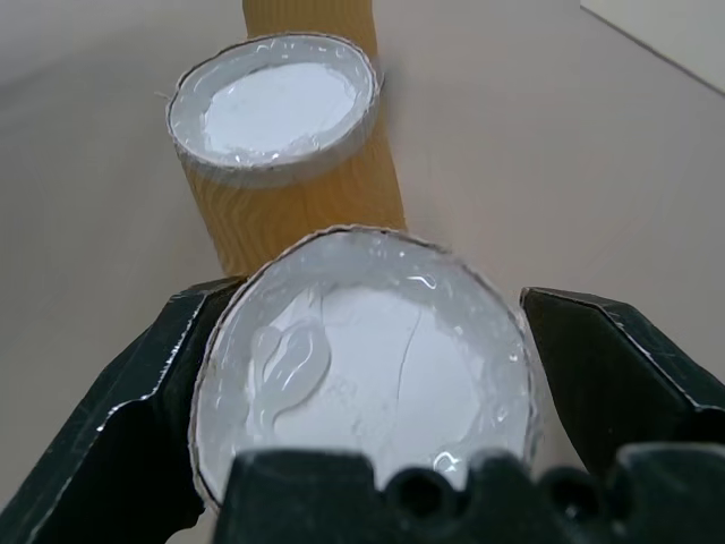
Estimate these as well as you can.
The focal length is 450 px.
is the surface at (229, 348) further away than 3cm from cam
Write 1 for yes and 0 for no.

1

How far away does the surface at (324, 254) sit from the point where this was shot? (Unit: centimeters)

7.9cm

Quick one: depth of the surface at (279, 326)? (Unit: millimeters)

72mm

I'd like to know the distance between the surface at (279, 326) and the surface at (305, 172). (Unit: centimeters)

4.6cm

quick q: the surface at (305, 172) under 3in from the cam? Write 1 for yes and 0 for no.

0

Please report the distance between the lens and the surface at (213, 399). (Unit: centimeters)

6.3cm

